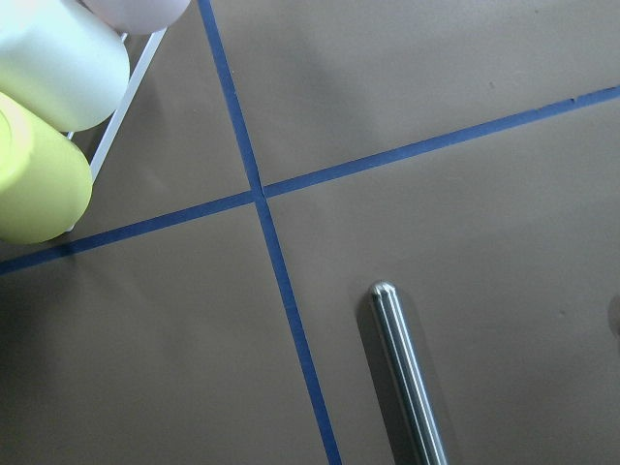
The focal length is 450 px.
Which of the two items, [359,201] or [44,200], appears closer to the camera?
[44,200]

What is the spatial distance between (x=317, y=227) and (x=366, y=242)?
41 millimetres

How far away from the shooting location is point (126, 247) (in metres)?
0.359

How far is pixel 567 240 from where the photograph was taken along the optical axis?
1.184ft

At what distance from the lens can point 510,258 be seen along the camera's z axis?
1.182 ft

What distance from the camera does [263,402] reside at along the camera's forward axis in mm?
356

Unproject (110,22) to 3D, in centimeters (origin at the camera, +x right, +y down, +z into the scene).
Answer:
(-12.3, -13.1, 27.8)

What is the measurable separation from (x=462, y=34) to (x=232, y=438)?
372 mm

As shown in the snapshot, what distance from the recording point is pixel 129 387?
356 millimetres

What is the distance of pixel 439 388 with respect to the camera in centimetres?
35.6

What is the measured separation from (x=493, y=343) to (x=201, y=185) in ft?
0.869

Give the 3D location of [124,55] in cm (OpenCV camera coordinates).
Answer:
(-11.6, -11.2, 28.2)

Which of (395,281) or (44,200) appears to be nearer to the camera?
(44,200)

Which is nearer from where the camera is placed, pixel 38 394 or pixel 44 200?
pixel 44 200

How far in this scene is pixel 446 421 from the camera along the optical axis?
0.356 m

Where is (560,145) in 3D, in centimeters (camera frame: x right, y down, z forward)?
(20.2, -7.2, 36.3)

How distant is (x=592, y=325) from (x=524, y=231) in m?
0.093

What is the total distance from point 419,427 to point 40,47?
34.4cm

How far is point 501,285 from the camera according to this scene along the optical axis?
0.360 metres

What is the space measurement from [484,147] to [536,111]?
51mm

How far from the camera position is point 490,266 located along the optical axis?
0.360m
